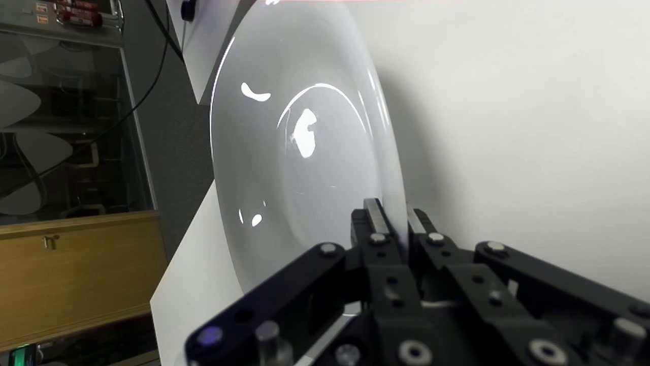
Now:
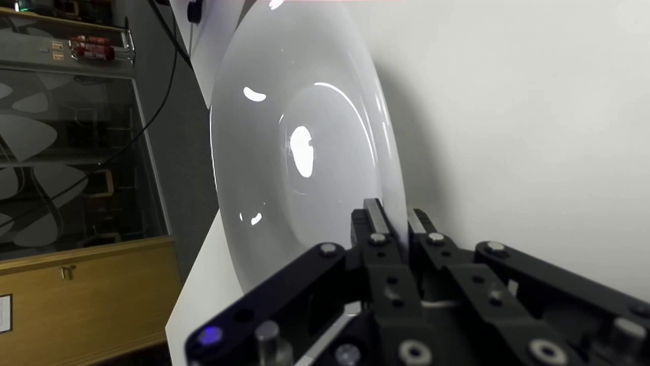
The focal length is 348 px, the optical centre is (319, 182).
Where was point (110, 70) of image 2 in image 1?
[98, 38]
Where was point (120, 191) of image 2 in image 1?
[105, 163]
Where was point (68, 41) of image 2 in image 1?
[53, 4]
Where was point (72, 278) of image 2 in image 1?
[55, 248]
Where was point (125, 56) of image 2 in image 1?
[113, 23]
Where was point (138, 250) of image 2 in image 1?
[123, 224]
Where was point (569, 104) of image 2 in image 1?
[484, 148]
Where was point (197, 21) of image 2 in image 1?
[190, 20]
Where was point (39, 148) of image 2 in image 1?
[21, 114]
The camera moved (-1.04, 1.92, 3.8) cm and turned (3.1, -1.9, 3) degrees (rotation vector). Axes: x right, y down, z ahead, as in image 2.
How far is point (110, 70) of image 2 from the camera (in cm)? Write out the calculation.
Same point in image 1: (98, 38)
Lens distortion: small
Without the rotation = (98, 38) rotated by (-3.1, 1.9, -3) degrees = (112, 73)
Parallax in y = 73 - 70 = 3 px, too small to triangulate
Estimated depth ≈ 468.4 cm
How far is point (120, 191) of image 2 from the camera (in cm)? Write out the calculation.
Same point in image 1: (105, 163)
Lens distortion: small
Without the rotation = (105, 163) rotated by (-3.1, 1.9, -3) degrees = (121, 193)
Parallax in y = 193 - 191 = 2 px, too small to triangulate
Estimated depth ≈ 457.1 cm
